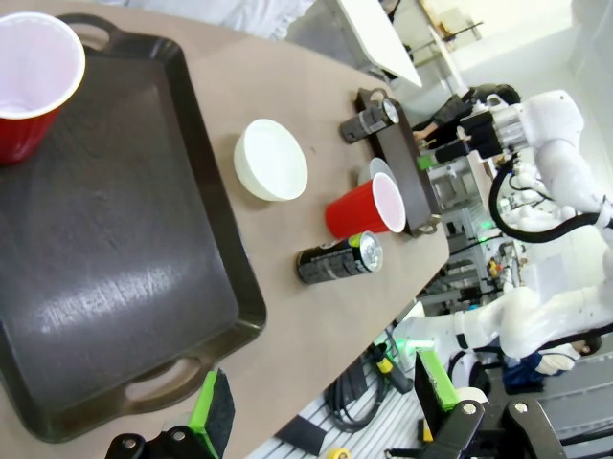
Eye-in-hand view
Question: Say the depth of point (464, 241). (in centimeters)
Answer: Roughly 247.5 cm from the viewpoint.

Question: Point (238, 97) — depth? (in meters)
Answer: Depth: 0.481 m.

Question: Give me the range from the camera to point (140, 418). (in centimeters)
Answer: About 27.9 cm from the camera.

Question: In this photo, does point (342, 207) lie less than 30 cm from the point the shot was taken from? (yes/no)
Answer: No

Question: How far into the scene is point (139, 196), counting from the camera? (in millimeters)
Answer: About 338 mm from the camera.

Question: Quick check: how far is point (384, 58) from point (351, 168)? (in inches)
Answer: About 31.9 in.

